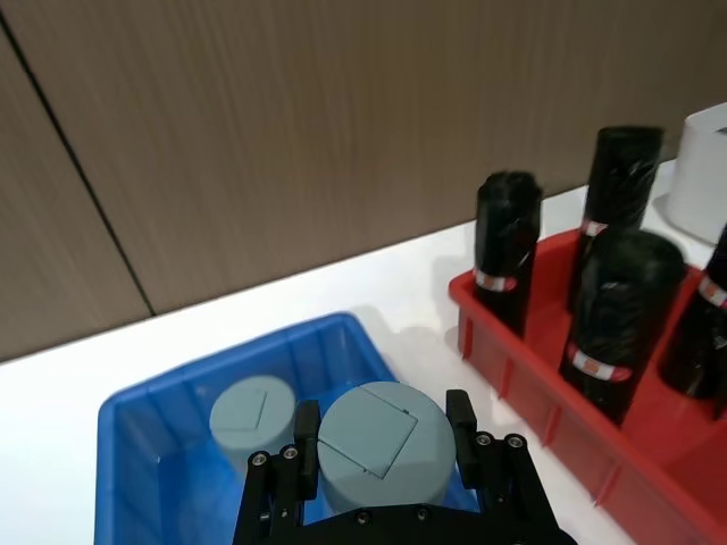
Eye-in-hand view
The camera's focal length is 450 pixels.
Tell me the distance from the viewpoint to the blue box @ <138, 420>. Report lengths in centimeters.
Along the camera's viewing axis, the blue box @ <138, 420> is 29.0 cm out.

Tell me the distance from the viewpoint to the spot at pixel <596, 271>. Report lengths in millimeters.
From the viewpoint of this photo, the spot at pixel <596, 271> is 218 mm away.

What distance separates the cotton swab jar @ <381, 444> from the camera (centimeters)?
The cotton swab jar @ <381, 444> is at a depth of 16.0 cm.

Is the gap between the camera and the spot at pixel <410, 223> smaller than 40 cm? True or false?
false

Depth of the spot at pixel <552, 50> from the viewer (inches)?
Seen from the camera, the spot at pixel <552, 50> lies at a depth of 18.7 in.

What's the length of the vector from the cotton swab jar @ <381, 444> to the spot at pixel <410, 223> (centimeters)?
The cotton swab jar @ <381, 444> and the spot at pixel <410, 223> sit about 38.4 cm from each other.

